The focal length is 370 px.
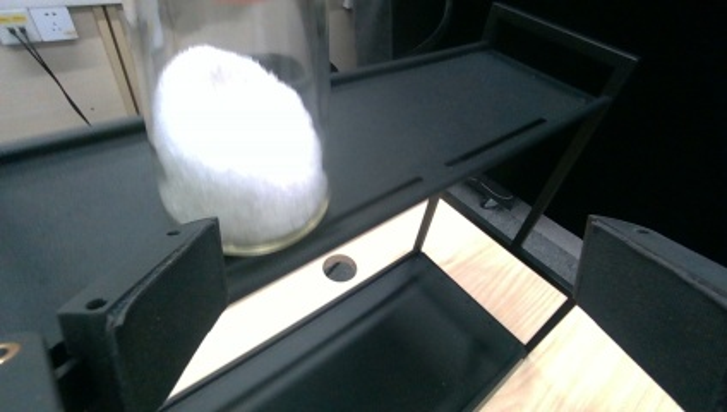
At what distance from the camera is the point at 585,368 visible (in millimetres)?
444

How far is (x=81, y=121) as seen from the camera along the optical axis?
154.3cm

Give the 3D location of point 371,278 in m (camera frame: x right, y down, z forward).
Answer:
(0.010, 0.096, 0.496)

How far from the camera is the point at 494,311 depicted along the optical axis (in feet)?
1.623

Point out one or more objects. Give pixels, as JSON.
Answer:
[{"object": "black shelf", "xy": [479, 110]}]

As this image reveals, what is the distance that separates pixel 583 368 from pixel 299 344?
34.1cm

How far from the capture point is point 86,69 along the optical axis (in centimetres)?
147.1

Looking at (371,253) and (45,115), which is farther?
(45,115)

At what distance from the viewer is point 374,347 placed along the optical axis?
43.0cm

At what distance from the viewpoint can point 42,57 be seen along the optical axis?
1.351 meters

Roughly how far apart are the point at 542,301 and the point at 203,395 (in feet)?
1.433

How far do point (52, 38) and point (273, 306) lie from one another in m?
1.538

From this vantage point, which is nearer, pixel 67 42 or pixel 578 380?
pixel 578 380

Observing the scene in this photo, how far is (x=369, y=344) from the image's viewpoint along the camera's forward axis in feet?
1.420

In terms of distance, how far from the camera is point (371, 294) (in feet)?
1.584

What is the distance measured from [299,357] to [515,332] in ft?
0.895

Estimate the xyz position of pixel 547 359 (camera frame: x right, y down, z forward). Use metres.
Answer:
(0.222, 0.184, 0.446)

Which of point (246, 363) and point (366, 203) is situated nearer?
point (366, 203)
